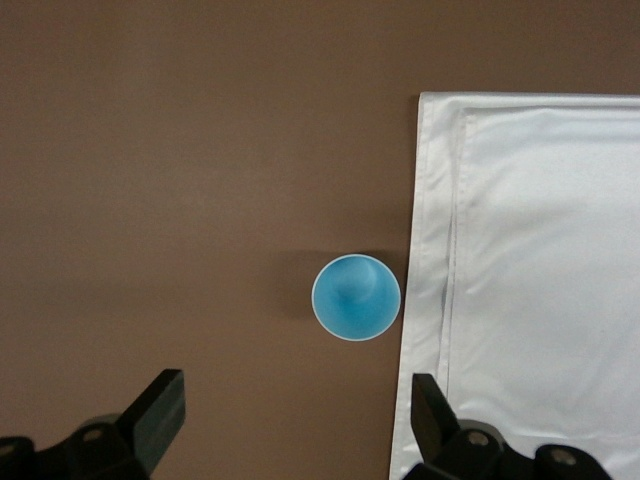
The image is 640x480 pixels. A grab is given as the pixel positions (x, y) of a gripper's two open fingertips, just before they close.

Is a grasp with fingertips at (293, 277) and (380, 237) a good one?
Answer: No

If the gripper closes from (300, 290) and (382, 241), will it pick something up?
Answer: No

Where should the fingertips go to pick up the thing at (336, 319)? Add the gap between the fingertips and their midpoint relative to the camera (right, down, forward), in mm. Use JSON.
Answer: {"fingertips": [[316, 322], [406, 291]], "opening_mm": 90, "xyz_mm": [36, 60, 367]}

